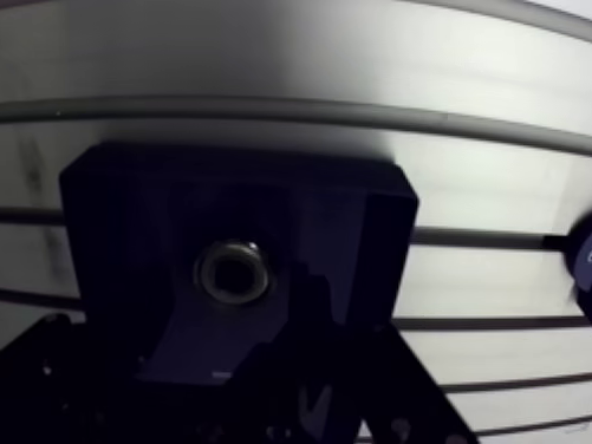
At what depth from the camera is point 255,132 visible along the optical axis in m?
0.169

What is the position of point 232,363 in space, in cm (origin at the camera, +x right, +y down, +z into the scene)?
(-3.2, 7.0, 21.7)

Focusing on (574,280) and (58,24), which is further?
(574,280)

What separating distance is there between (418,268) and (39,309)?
196 mm

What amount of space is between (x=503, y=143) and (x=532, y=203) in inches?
1.29

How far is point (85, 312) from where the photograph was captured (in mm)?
171

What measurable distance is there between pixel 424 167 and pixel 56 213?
16.6 cm

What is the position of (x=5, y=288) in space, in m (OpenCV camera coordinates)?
(-0.164, 0.036, 0.215)

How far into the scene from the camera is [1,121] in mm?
166

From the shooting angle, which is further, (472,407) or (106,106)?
(472,407)

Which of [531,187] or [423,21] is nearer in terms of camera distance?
[423,21]

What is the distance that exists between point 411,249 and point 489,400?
13.0cm

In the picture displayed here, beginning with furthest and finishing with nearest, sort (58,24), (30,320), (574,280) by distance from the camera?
(30,320), (574,280), (58,24)

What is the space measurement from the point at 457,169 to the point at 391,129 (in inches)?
1.28

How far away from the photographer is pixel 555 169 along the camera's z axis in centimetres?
17.4

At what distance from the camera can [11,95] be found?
0.520 ft

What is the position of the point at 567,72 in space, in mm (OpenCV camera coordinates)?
(110, -62, 153)

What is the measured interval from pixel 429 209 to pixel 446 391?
0.408 feet

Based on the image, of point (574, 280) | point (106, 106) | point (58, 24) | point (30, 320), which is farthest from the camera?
point (30, 320)

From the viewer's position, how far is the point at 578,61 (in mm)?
150

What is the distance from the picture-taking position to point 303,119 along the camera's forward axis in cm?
17.0

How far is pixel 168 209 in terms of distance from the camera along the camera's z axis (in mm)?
182

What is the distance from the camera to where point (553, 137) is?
173mm
